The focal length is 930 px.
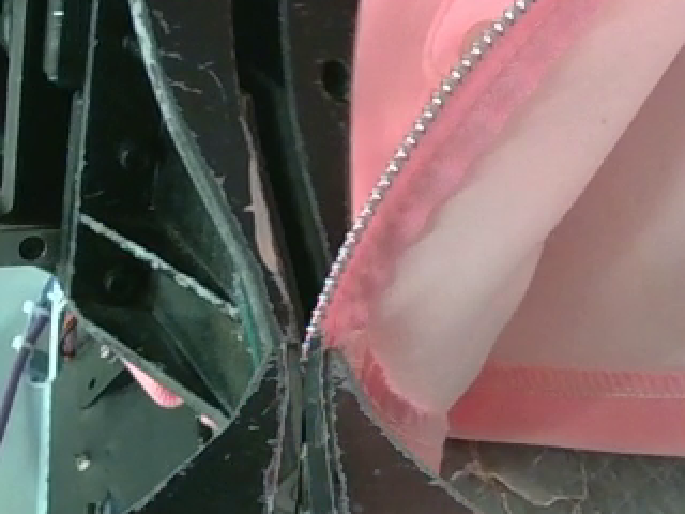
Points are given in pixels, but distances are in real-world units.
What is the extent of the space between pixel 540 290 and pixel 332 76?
10.3cm

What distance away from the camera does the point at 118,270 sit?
0.646 ft

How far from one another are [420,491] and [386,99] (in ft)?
0.910

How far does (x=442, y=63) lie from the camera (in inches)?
13.26

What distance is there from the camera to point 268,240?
0.167 metres

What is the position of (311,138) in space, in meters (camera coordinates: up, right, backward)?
(0.023, -0.006, -0.180)

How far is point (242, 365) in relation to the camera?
0.172 meters

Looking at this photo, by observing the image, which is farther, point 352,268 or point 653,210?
point 653,210

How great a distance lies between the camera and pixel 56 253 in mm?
208

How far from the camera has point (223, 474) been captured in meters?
0.092

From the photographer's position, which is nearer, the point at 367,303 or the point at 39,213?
the point at 367,303

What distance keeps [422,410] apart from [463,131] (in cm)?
7.0

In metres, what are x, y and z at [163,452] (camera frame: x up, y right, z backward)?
(-0.082, -0.075, -0.384)

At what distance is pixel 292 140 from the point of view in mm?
178

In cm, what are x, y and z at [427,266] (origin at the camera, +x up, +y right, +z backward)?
(-0.2, 1.8, -19.7)

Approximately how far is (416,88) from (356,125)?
28 millimetres

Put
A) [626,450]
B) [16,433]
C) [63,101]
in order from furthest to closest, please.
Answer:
[16,433] → [626,450] → [63,101]

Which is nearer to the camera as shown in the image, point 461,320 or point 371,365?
point 371,365

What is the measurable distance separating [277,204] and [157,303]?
3.9 cm

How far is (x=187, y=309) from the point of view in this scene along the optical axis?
18.7cm

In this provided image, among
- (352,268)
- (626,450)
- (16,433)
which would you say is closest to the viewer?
(352,268)

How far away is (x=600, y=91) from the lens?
21.3cm

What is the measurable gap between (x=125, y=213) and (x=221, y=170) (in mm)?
36
